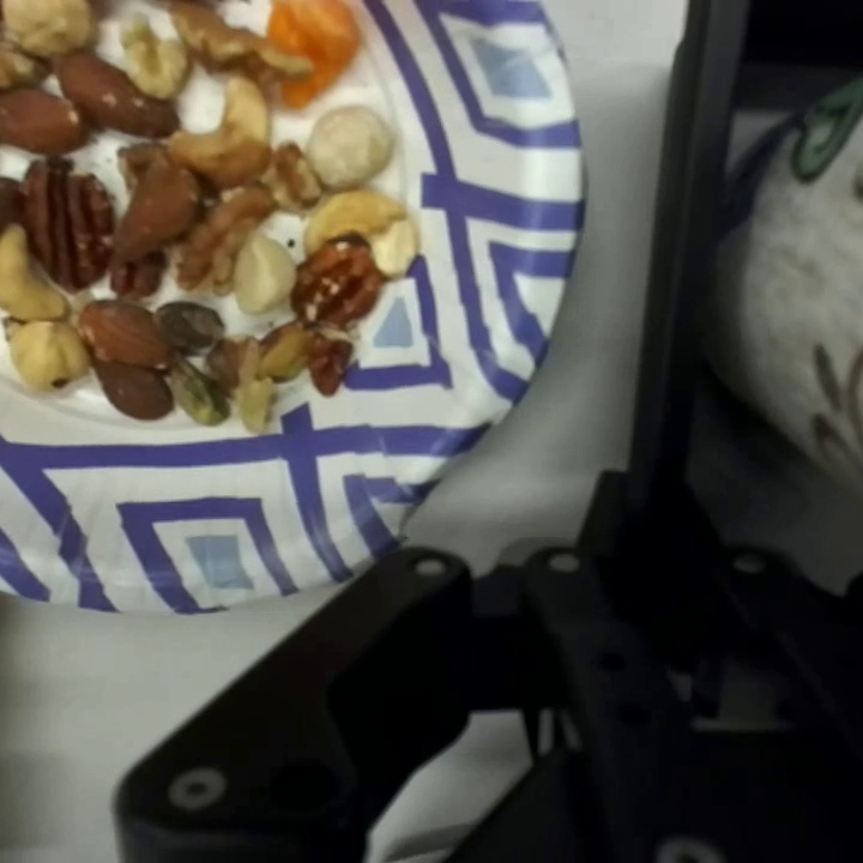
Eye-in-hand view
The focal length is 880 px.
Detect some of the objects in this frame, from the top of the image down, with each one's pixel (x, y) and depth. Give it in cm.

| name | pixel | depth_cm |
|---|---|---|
| walnut | [221, 47] | 15.4 |
| walnut | [161, 68] | 15.7 |
| brown almond | [101, 90] | 15.6 |
| walnut | [294, 186] | 16.7 |
| brown almond | [166, 200] | 15.7 |
| walnut | [68, 217] | 16.6 |
| walnut | [209, 252] | 16.7 |
| pecan nut | [339, 284] | 17.3 |
| brown almond | [124, 332] | 17.2 |
| cashew nut | [46, 355] | 16.7 |
| brown almond | [136, 392] | 17.8 |

